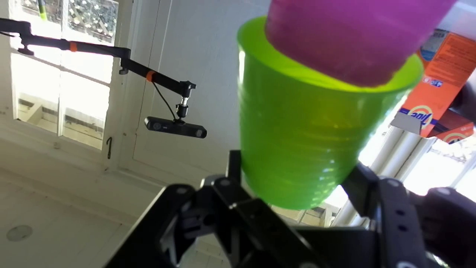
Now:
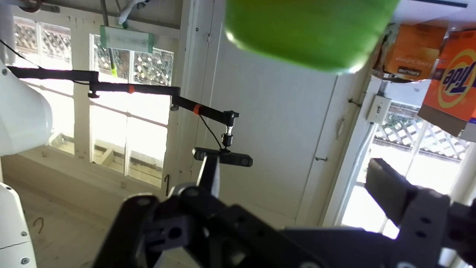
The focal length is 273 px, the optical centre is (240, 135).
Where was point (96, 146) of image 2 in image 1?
[20, 100]
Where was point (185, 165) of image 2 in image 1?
[130, 128]
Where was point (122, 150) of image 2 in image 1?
[54, 107]
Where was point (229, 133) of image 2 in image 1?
[184, 104]
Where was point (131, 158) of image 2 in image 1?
[66, 116]
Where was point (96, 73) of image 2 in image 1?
[28, 23]
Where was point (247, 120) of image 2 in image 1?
[198, 86]
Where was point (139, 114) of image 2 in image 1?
[76, 68]
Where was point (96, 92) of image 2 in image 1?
[28, 46]
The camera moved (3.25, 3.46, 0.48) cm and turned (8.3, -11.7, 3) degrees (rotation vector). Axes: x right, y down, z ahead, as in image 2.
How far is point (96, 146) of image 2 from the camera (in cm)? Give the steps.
Match in image 1: (20, 100)
Lens distortion: small
With the camera's turn undone = (20, 100) rotated by (-8.3, 11.7, -3) degrees = (100, 150)
Disparity in x = 100 - 96 = 4 px, too small to triangulate
Estimated depth ≈ 192.5 cm
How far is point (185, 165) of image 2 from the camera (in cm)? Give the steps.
Match in image 1: (130, 128)
Lens distortion: small
With the camera's turn undone = (130, 128) rotated by (-8.3, 11.7, -3) degrees = (191, 171)
Disparity in x = 191 - 185 = 6 px, too small to triangulate
Estimated depth ≈ 167.3 cm
